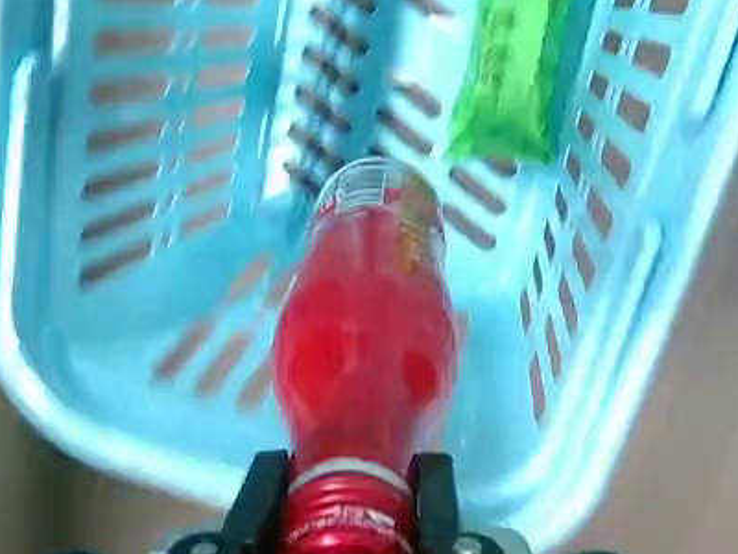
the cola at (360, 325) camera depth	17 centimetres
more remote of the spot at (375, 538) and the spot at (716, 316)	the spot at (716, 316)
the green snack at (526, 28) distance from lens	32 centimetres
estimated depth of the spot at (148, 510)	53 centimetres
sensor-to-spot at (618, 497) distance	44 centimetres
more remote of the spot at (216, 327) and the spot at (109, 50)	the spot at (216, 327)
